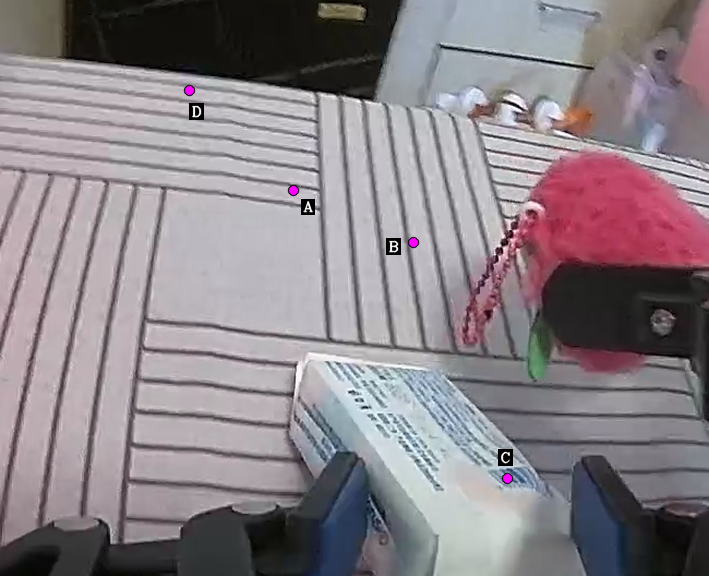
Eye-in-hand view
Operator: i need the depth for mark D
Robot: 319 millimetres.
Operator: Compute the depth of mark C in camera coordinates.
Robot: 149 millimetres.
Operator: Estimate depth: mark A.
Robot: 291 millimetres.
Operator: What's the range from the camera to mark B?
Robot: 285 millimetres.
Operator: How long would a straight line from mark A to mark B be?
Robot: 47 millimetres.
